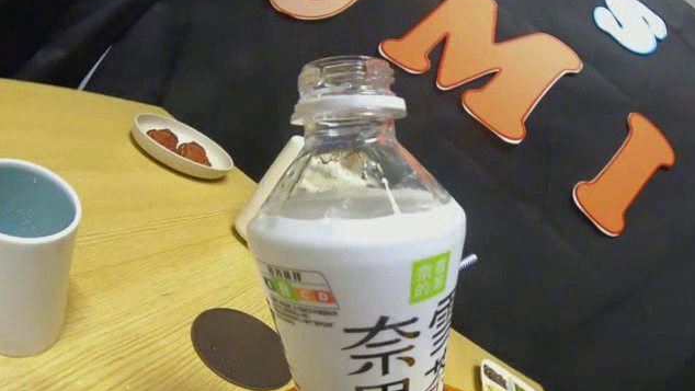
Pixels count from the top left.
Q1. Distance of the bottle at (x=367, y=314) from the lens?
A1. ~75 millimeters

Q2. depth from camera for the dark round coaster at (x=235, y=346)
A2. ~250 millimeters

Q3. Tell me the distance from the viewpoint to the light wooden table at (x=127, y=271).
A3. ~266 millimeters

